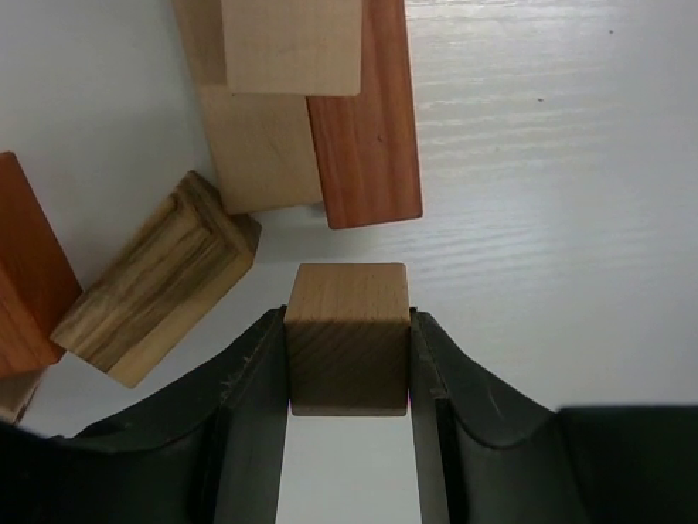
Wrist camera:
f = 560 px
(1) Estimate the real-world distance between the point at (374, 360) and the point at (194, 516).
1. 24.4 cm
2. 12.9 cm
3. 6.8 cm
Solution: 3. 6.8 cm
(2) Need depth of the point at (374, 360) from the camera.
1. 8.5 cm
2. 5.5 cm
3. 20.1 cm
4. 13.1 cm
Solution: 4. 13.1 cm
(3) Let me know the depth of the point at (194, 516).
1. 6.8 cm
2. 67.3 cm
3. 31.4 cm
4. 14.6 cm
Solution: 1. 6.8 cm
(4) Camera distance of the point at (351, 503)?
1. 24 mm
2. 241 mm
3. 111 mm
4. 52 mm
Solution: 2. 241 mm
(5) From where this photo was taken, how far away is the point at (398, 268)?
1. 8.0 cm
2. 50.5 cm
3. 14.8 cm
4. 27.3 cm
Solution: 3. 14.8 cm
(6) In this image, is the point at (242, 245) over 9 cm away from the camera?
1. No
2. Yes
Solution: 2. Yes
